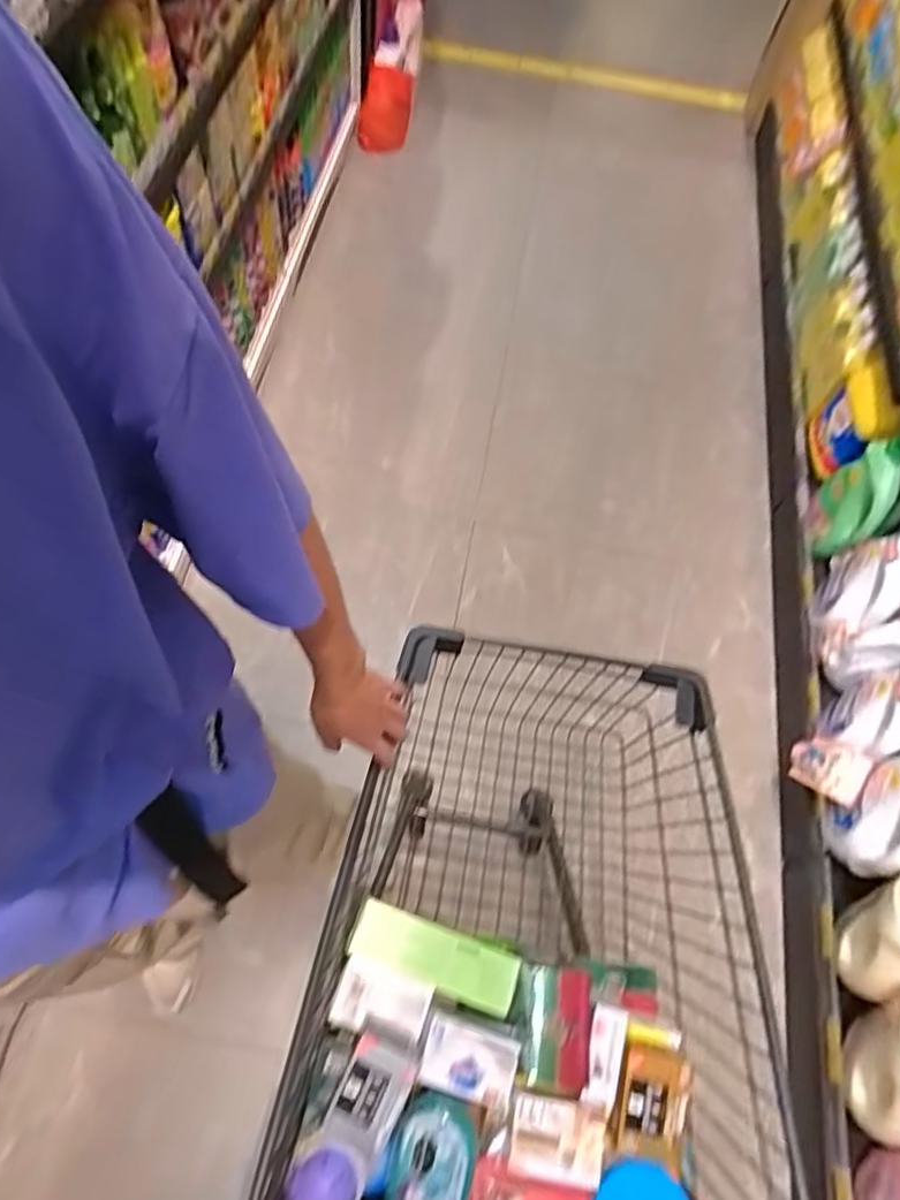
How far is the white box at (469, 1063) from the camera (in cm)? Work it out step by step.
Endpoints: (423, 1047), (516, 1074)
Physical span ≈ 10.1 cm
Span in pixels = sqrt((516 - 423)^2 + (1074 - 1047)^2) = 97 px
Focal length ≈ 700 px
Depth = focal length * physical span / span in pixels = 700 * 10.1 / 97 = 72.9 cm
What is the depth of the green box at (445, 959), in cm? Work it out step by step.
Endpoints: (356, 924), (516, 988)
Physical span ≈ 19.3 cm
Span in pixels = sqrt((516 - 356)^2 + (988 - 924)^2) = 172 px
Depth = focal length * physical span / span in pixels = 700 * 19.3 / 172 = 78.5 cm
